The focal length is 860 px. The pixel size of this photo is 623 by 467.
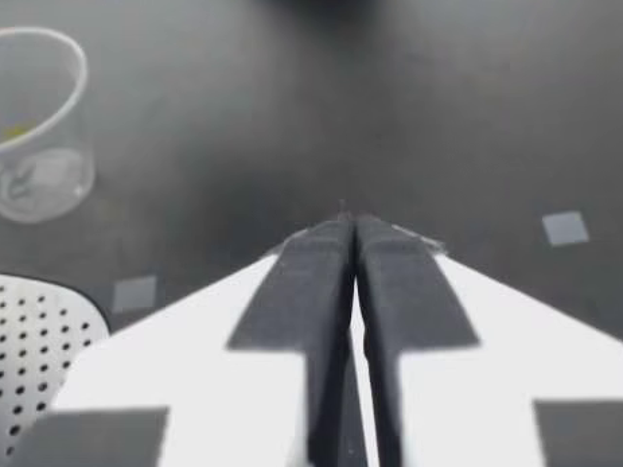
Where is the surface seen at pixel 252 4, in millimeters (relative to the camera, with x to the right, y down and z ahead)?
(-37, -144, 537)

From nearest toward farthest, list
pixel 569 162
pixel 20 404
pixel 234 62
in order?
pixel 20 404 < pixel 569 162 < pixel 234 62

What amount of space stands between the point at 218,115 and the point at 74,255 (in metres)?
0.111

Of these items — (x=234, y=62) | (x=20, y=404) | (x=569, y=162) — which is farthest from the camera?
(x=234, y=62)

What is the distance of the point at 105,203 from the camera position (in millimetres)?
452

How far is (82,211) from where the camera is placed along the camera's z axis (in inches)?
17.77

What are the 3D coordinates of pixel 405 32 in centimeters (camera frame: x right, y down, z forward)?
(5.5, -11.9, 50.1)

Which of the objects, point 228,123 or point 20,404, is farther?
point 228,123

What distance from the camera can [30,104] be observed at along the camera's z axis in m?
0.467

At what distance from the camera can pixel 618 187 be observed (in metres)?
0.412

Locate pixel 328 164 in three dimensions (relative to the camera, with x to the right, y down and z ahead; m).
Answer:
(0.009, -0.036, 0.447)

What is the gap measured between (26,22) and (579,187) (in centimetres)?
36.2

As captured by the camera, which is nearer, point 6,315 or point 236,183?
point 6,315

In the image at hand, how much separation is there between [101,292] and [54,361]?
0.060 meters

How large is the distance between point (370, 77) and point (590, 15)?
5.34 inches

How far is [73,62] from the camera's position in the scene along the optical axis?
1.427 ft

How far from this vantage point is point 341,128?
461mm

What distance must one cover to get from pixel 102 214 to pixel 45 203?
2.9 cm

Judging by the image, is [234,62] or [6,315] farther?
[234,62]

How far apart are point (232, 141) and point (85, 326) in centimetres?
13.9

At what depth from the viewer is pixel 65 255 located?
435mm

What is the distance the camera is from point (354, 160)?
1.463 ft

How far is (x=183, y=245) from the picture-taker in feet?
1.403
